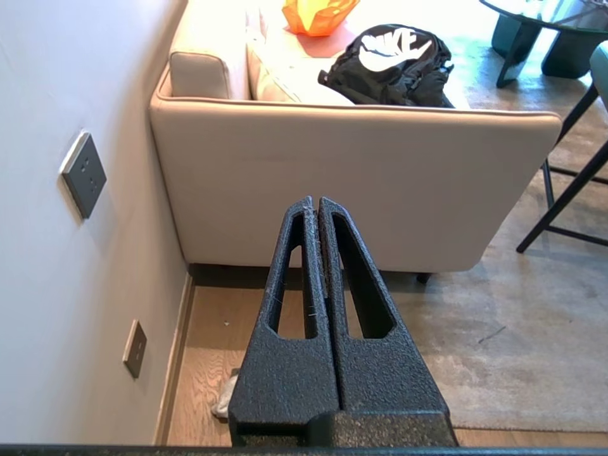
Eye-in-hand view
### Which of these is closer to the viewer: pixel (x=141, y=373) or pixel (x=76, y=316)?
Pixel (x=76, y=316)

### the depth at pixel (x=185, y=283)?
Approximately 47.5 in

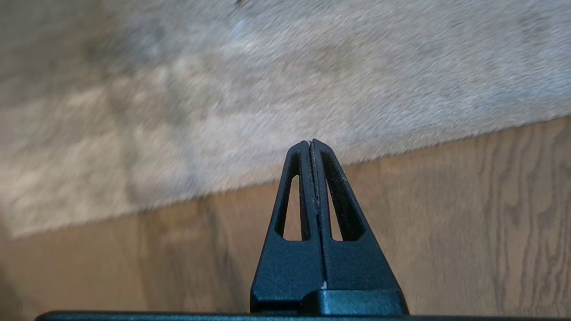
### Which of these is closer to the viewer: pixel (x=55, y=186) or pixel (x=310, y=92)?
Pixel (x=310, y=92)

### the depth at pixel (x=215, y=192)?
Approximately 16.5 in

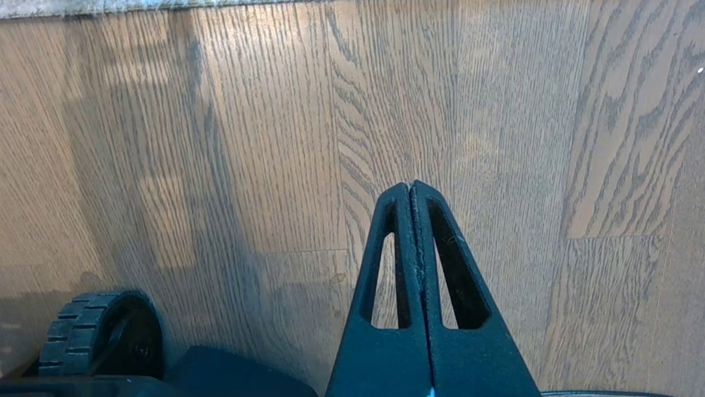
### Which of these is closer to the viewer: pixel (x=658, y=295) or pixel (x=344, y=31)?
Pixel (x=344, y=31)

### the depth at pixel (x=249, y=136)?
Approximately 17.8 in

